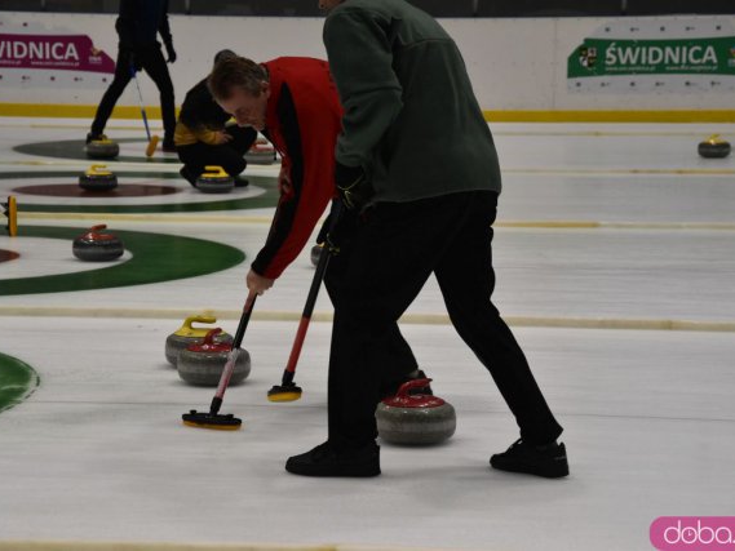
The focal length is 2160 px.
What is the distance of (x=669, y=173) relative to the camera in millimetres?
18505

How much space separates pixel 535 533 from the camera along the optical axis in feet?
15.6

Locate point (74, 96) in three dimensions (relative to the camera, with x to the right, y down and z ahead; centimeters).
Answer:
(-368, -225, 2710)

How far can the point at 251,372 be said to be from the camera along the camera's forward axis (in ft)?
23.6

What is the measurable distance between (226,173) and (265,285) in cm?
1000

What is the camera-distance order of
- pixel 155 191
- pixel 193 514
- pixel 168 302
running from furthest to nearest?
pixel 155 191, pixel 168 302, pixel 193 514

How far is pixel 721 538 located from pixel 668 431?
54.9 inches

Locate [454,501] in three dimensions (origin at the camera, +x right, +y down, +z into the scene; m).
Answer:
(0.21, 0.54, 5.12)

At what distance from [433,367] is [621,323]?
137 cm

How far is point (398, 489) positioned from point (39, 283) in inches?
183

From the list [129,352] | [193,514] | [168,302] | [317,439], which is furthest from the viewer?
[168,302]

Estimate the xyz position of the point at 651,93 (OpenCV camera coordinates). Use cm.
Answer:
(356, -228, 2708)

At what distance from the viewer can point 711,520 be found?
16.1ft

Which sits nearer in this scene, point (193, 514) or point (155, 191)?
point (193, 514)

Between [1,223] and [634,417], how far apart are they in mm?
7224

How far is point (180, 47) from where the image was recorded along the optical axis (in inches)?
1055

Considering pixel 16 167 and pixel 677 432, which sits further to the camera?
pixel 16 167

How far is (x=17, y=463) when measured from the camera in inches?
217

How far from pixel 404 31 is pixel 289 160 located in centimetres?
61

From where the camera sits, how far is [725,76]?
2685 cm

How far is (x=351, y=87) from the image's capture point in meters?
4.93

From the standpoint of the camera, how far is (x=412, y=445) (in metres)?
5.86

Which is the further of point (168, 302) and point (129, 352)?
point (168, 302)
